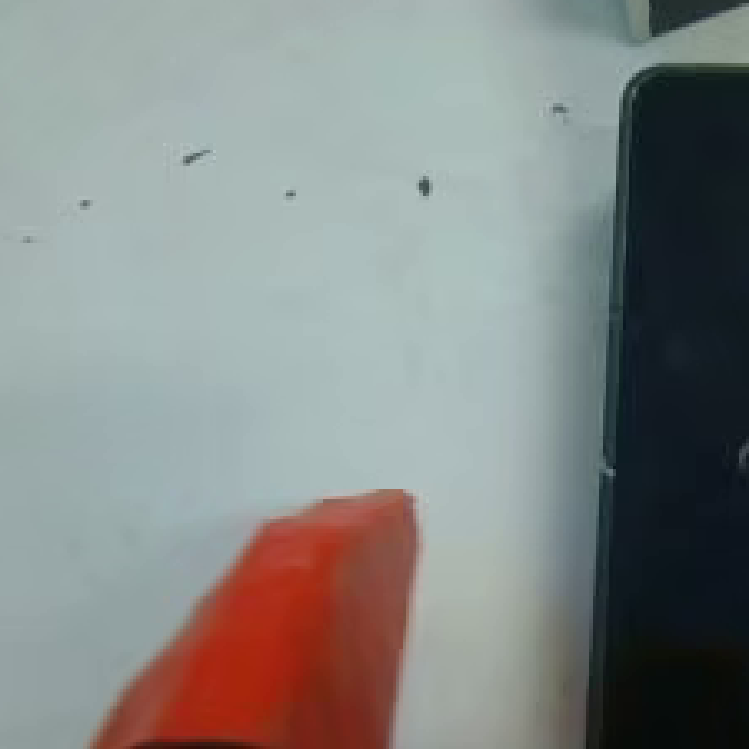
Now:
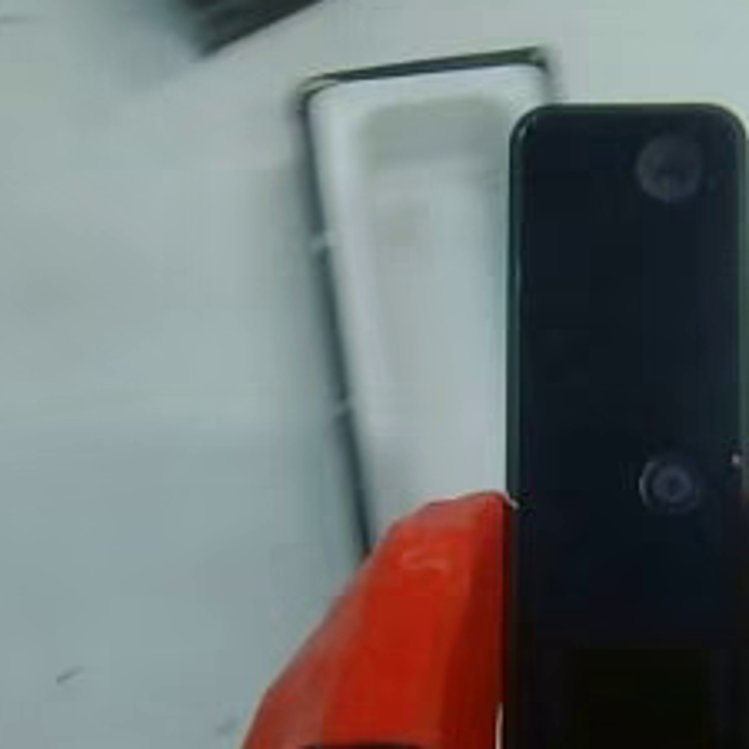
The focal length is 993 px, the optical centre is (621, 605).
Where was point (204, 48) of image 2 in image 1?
out of view
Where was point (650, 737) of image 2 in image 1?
moved
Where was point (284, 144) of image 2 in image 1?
out of view
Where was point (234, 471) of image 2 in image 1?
out of view
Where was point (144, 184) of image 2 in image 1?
out of view
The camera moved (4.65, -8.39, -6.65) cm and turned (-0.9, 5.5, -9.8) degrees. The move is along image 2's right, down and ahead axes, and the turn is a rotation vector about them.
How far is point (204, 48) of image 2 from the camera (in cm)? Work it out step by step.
In image 1: out of view, so can't triangulate
Estimated depth ≈ 20.2 cm
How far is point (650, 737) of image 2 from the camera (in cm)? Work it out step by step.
In image 1: it moved, so can't triangulate
Estimated depth ≈ 11.3 cm
